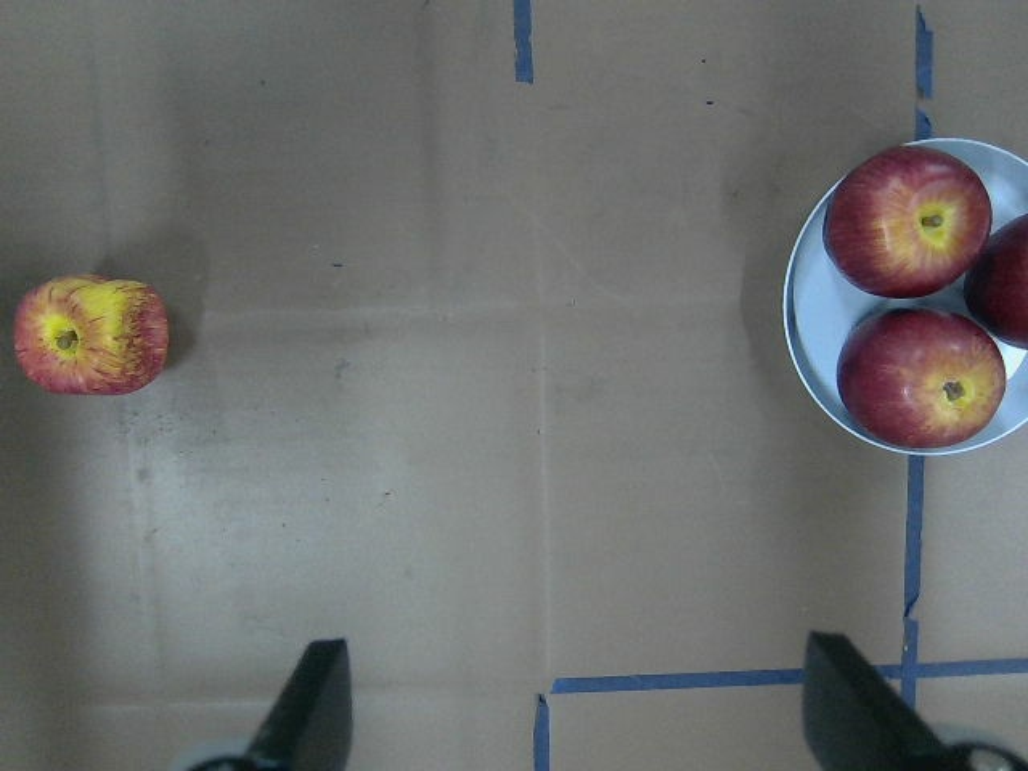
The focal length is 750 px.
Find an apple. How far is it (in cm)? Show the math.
Position in the image: (90, 333)
Opposite edges: (91, 275), (91, 392)
Size in the image = 392 - 275 = 117 px
Physical size ≈ 6.1 cm
Distance = focal length × physical size / size in the image = 750 × 6.1 / 117 = 39.1 cm
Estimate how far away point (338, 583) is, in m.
0.455
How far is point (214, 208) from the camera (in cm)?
43.1
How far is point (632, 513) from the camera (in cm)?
45.2
